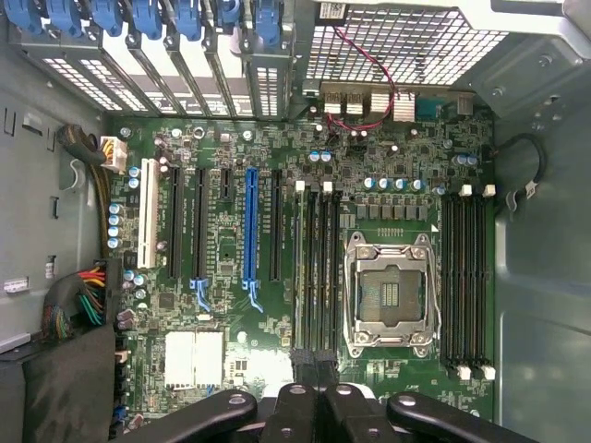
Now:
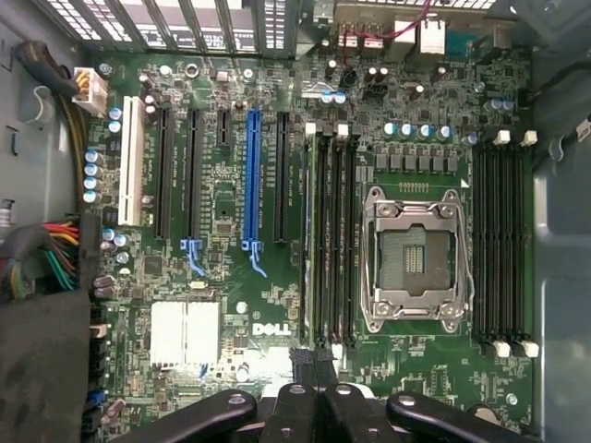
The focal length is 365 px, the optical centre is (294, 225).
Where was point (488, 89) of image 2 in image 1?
[456, 145]
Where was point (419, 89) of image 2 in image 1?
[394, 148]
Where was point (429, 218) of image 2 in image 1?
[403, 259]
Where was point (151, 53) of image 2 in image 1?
[164, 118]
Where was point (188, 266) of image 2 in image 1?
[196, 301]
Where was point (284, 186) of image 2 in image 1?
[278, 232]
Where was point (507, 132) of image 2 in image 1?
[469, 186]
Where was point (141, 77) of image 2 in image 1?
[156, 142]
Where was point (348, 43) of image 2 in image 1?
[332, 111]
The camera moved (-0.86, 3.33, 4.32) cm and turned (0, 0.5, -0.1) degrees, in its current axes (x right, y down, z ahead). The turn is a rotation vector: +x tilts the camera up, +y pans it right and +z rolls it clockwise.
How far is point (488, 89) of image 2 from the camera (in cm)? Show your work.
Same point in image 1: (456, 145)
Lens distortion: small
Without the rotation = (456, 145) rotated by (0, -0.5, 0.1) degrees = (452, 146)
Shift in y = 146 − 89 = 57 px
Pixels from centre = 146 − 225 = -79 px
Depth = (focal length × move down − pixels from centre × move ahead) ÷ shift = (365 × 3.33 − (-79) × 4.32) ÷ 57 = (1215.45 − (-341.28)) ÷ 57 = 1556.73 ÷ 57 = 27.3 cm
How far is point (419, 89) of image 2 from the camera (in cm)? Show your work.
Same point in image 1: (394, 148)
Lens distortion: small
Without the rotation = (394, 148) rotated by (0, -0.5, 0.1) degrees = (391, 148)
Shift in y = 148 − 89 = 59 px
Pixels from centre = 148 − 225 = -77 px
Depth = (focal length × move down − pixels from centre × move ahead) ÷ shift = (365 × 3.33 − (-77) × 4.32) ÷ 59 = (1215.45 − (-332.64)) ÷ 59 = 1548.09 ÷ 59 = 26.2 cm
